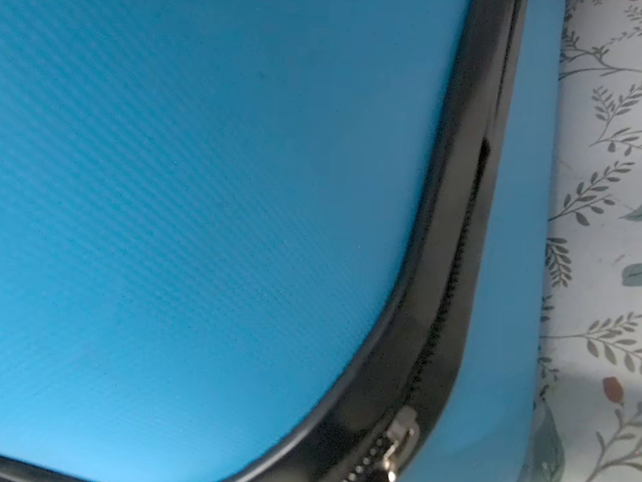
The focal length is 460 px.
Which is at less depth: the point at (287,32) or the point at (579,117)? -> the point at (287,32)
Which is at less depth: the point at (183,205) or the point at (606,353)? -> the point at (183,205)
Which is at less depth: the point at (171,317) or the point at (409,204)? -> the point at (171,317)
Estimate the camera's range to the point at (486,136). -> 12.2 cm
